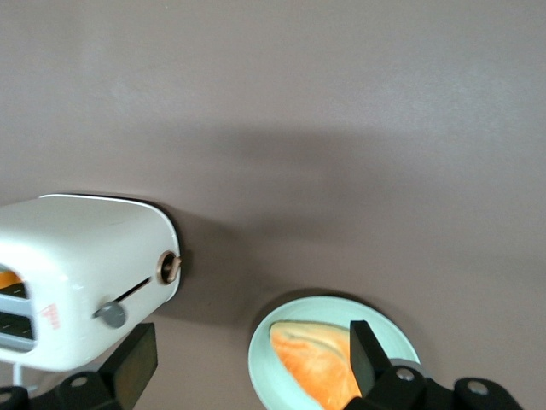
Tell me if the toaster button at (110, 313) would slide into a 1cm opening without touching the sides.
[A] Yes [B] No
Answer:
B
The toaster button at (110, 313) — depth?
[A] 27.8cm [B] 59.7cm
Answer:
A
